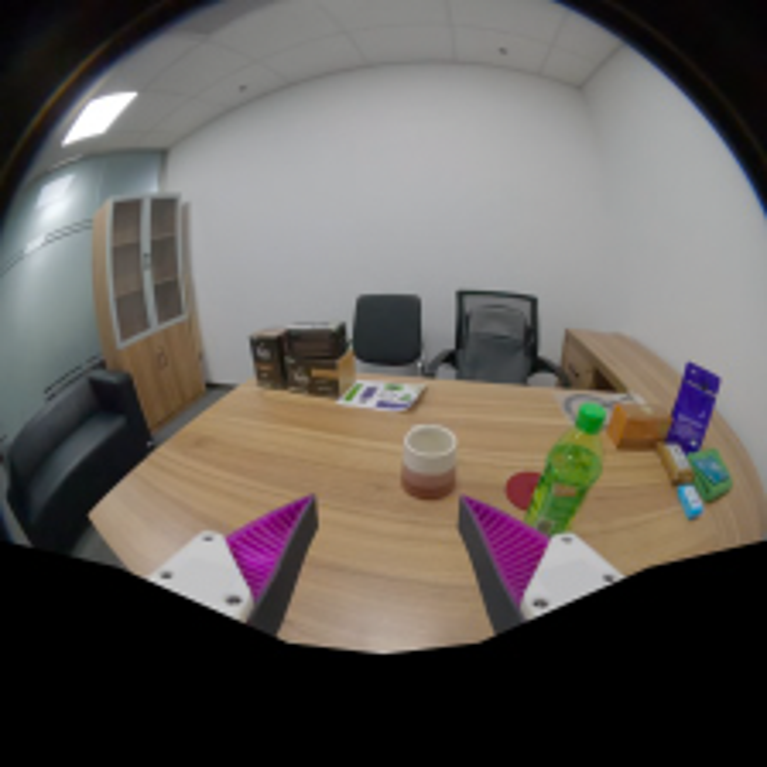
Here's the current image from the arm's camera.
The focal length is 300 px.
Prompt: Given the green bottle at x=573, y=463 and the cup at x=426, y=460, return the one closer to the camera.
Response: The green bottle

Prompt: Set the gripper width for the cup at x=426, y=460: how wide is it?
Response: 6.5 centimeters

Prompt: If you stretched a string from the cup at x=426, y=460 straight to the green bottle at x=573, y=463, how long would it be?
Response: 19.6 centimeters

